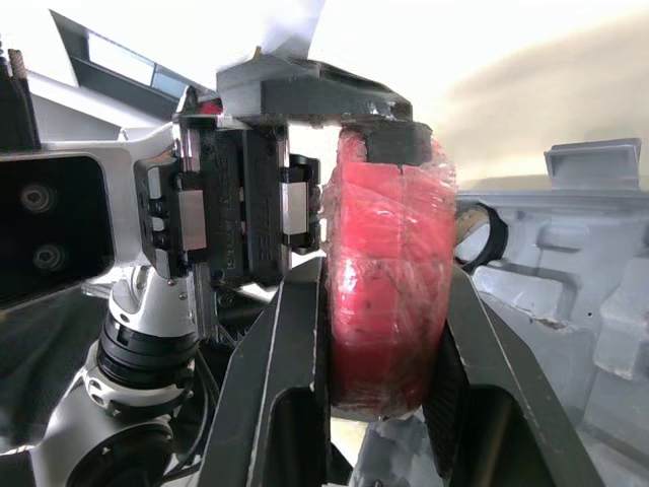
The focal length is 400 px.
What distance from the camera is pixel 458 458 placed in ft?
0.198

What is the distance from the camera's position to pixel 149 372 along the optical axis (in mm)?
235

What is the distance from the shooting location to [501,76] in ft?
0.912

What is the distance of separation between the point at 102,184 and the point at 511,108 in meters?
0.247

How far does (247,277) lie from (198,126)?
48 millimetres

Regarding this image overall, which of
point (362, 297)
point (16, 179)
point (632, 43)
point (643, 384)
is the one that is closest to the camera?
point (362, 297)

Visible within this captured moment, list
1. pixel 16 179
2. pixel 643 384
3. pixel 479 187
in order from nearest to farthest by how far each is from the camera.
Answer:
pixel 16 179
pixel 643 384
pixel 479 187

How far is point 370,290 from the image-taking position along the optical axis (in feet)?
0.196

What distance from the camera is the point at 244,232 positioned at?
125 mm

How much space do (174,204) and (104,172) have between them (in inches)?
1.24

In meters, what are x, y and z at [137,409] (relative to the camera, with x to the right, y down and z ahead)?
(-0.115, 0.103, 0.241)

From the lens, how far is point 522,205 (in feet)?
0.689

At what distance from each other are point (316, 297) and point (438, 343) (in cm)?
2.2

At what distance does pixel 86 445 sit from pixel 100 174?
0.631ft

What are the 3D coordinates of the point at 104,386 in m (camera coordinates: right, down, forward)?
(-0.129, 0.084, 0.231)

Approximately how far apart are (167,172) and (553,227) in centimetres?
18.2

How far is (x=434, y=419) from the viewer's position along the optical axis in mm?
65

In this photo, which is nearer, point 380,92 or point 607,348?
point 380,92

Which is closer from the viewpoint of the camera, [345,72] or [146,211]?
[345,72]

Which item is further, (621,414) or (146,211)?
(621,414)

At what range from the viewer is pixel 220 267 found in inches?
4.91

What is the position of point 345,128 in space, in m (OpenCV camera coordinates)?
(0.004, -0.023, 0.080)

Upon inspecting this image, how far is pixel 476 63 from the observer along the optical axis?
0.308 meters
